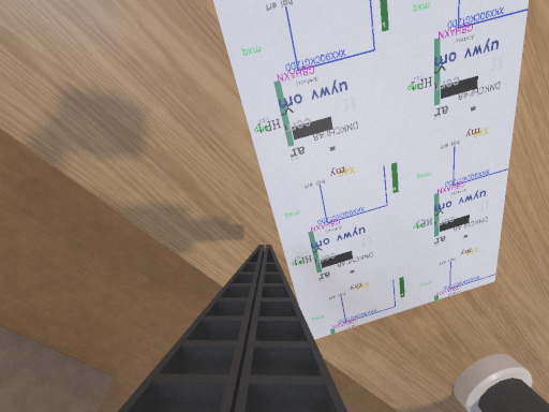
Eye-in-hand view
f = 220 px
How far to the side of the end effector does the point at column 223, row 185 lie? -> Left: 3.3 centimeters
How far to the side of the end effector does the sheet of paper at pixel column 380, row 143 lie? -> Right: 8.6 centimeters
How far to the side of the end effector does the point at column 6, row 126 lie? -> Left: 15.8 centimeters
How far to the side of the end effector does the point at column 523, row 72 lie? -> Right: 19.5 centimeters
